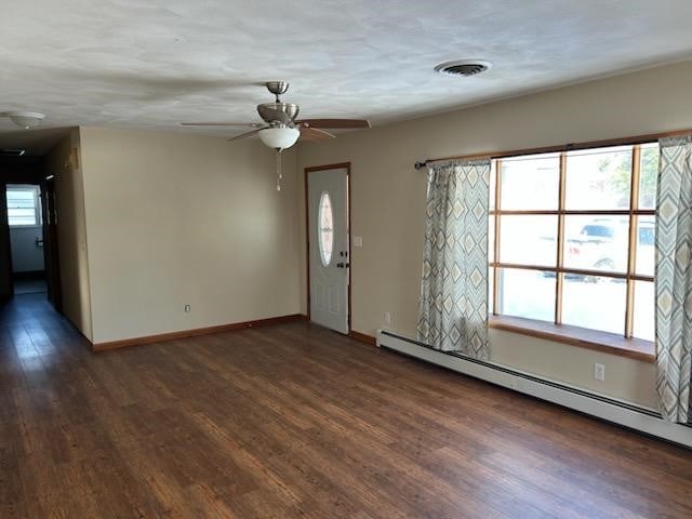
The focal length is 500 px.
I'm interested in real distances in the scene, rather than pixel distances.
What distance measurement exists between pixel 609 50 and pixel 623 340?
78.9 inches

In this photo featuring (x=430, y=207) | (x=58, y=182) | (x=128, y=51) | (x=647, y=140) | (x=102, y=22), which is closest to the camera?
(x=102, y=22)

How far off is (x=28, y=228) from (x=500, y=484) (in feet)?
36.6

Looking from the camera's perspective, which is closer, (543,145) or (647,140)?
(647,140)

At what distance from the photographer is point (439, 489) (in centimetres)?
276

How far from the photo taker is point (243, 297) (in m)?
6.44

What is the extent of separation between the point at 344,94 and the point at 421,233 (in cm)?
170

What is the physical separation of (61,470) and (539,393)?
336 cm

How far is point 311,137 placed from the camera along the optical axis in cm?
372

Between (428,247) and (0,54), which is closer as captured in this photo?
(0,54)

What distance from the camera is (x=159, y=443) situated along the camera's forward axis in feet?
10.9

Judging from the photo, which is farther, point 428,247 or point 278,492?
point 428,247

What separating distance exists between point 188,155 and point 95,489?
401 cm

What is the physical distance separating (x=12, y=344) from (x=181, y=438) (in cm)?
361

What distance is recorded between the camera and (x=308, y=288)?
6.77 meters

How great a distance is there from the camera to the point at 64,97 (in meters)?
3.73

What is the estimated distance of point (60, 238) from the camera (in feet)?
22.7

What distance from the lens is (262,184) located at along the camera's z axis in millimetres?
6480

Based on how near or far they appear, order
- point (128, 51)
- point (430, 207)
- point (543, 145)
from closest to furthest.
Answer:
point (128, 51) → point (543, 145) → point (430, 207)

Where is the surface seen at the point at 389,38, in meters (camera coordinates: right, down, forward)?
(0.22, -1.12, 2.53)

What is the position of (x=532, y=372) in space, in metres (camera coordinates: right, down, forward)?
(1.51, 0.91, 4.03)

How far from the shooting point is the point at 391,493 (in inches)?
107

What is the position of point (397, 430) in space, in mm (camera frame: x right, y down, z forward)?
(358, 1194, 3480)
